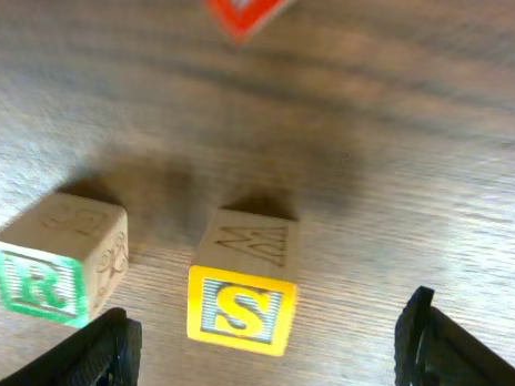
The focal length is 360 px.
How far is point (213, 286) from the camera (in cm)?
9.4
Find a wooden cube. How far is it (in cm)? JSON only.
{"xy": [57, 251], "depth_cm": 10.0}
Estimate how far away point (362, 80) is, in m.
0.10
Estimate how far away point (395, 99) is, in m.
0.10
